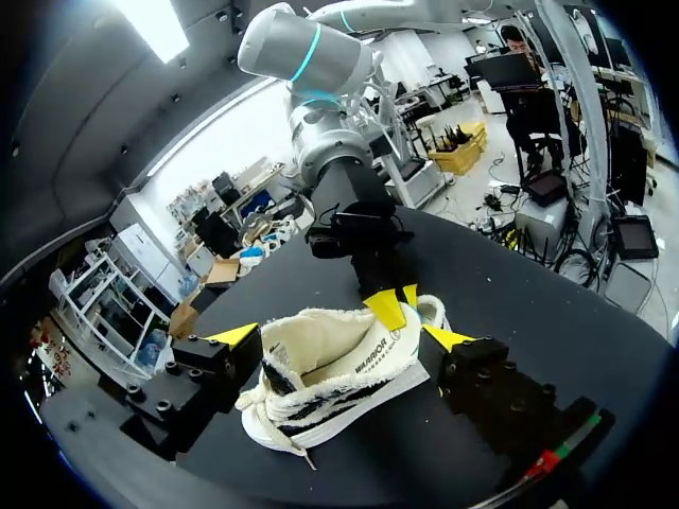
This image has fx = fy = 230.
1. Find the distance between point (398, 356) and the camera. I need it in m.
about 0.167 m
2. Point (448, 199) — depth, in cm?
about 170.0 cm
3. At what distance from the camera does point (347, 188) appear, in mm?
about 216 mm
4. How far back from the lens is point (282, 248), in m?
about 0.643 m
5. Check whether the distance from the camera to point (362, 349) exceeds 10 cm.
yes
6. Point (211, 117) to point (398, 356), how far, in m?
about 4.845 m
